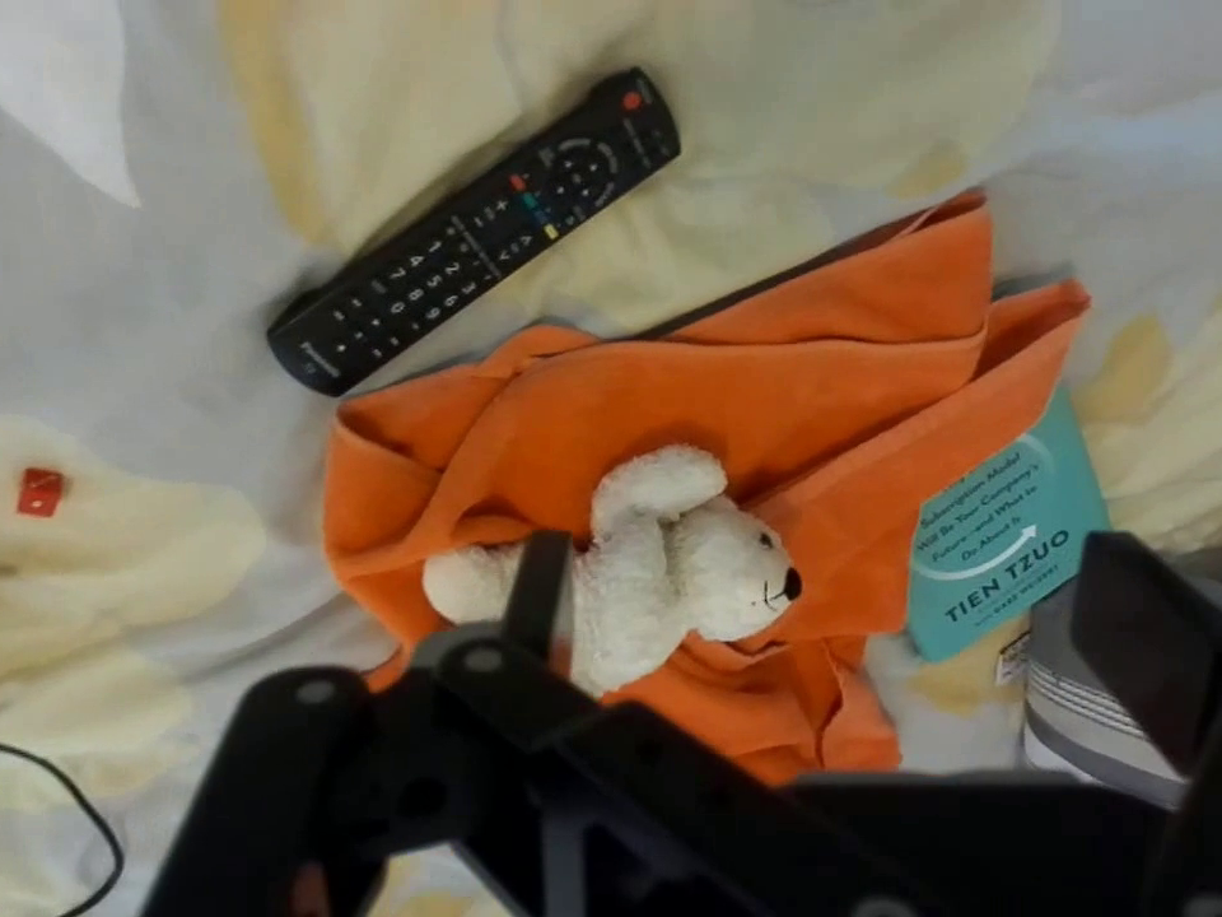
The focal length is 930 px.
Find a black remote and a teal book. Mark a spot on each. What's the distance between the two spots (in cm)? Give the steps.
Black remote: at (476, 236), depth ≈ 44.0 cm
Teal book: at (1010, 535), depth ≈ 63.0 cm
Offset in the image plane ≈ 36.2 cm
Depth offset = 63.0 - 44.0 = 19.0 cm
Distance = √(offset in the image plane² + depth offset²) = √(36.2² + 19.0²) = 40.9 cm
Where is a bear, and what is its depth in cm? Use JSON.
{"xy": [634, 581], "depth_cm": 45.5}
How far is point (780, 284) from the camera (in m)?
0.500
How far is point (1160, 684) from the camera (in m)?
0.133
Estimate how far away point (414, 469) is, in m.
0.468
